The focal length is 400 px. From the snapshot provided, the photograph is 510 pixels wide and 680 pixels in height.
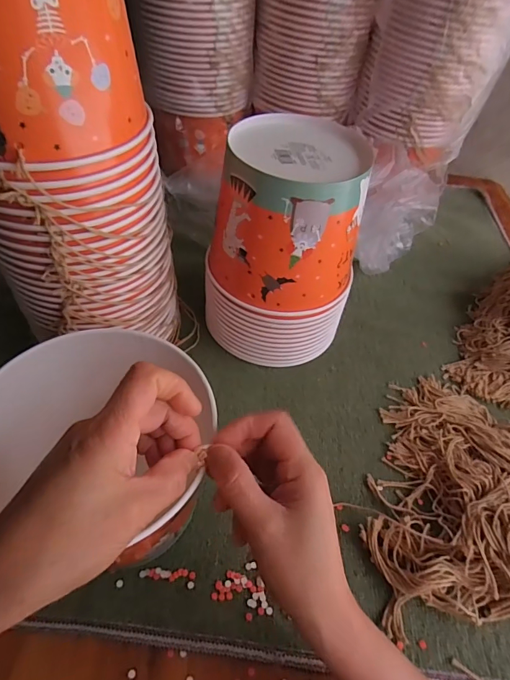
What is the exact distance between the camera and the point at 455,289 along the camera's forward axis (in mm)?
584

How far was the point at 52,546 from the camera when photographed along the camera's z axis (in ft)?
0.57

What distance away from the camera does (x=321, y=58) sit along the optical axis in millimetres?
549

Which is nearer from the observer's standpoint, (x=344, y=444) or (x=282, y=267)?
(x=282, y=267)

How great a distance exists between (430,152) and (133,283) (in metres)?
0.50

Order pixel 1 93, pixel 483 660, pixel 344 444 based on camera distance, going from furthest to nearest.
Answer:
pixel 344 444
pixel 483 660
pixel 1 93

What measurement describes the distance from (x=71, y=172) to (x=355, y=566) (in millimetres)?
387

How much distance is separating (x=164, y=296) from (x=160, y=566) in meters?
0.26

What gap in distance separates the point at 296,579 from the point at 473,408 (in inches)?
12.55

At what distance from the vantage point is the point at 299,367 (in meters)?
0.48

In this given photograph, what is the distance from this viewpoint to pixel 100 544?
0.18 metres

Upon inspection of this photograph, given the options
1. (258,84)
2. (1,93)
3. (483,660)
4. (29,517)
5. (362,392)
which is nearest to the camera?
(29,517)

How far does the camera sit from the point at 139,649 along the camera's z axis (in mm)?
305

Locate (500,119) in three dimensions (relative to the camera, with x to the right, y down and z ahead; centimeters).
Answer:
(47.9, -43.1, 77.8)

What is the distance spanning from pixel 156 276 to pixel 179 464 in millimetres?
231

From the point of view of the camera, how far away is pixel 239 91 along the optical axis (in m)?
0.60

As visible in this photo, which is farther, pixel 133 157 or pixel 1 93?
pixel 133 157

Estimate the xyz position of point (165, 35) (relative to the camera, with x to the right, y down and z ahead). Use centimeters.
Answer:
(-11.8, -40.3, 52.8)

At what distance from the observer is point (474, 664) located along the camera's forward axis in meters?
0.31

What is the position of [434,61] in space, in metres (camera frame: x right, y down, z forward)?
(0.228, -0.355, 0.507)

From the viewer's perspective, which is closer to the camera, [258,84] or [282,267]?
[282,267]

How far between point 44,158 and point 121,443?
0.20 meters

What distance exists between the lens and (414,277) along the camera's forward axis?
0.60m
